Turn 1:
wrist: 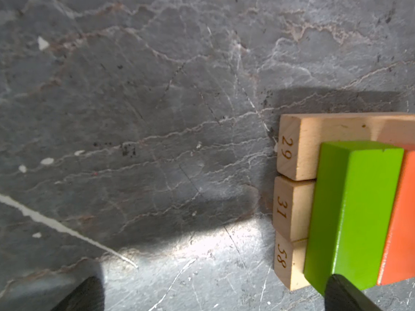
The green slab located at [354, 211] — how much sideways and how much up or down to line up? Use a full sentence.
Getting the TCP in line with the green slab located at [354, 211] takes 0.055 meters right and 0.025 meters up.

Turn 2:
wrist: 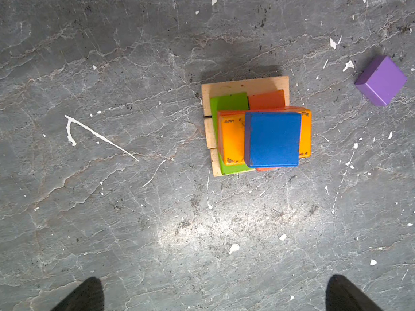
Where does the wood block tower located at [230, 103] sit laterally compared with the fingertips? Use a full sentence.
For the fingers to line up with the wood block tower located at [230, 103], the hand should shift 0.013 meters right.

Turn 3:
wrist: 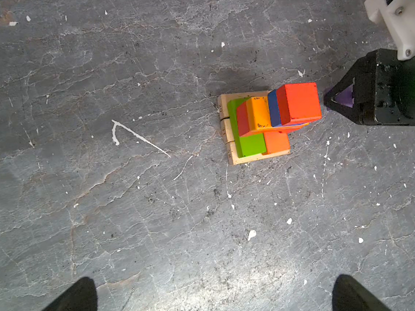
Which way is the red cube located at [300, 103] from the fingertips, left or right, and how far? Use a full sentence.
The sideways correction needed to align the end effector with the red cube located at [300, 103] is 0.072 meters right.

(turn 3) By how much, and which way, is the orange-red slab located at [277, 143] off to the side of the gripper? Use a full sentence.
Measured left/right from the fingertips, the orange-red slab located at [277, 143] sits 0.072 meters right.

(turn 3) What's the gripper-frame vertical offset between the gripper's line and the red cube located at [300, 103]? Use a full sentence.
In the wrist view, the vertical jog that puts the tool tip in line with the red cube located at [300, 103] is 0.031 meters up.

